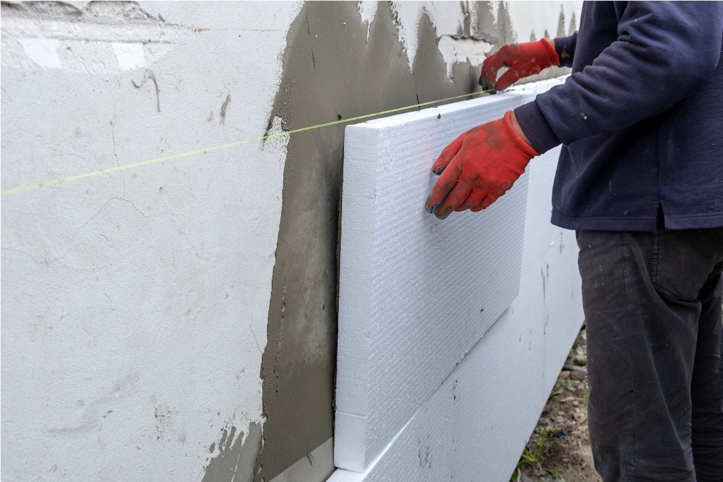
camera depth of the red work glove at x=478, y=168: 143.0 centimeters
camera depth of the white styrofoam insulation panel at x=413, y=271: 146.1 centimeters
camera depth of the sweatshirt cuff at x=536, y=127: 145.2 centimeters
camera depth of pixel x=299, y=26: 125.8 centimeters
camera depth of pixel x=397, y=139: 135.2 centimeters
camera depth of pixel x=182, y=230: 112.1 centimeters
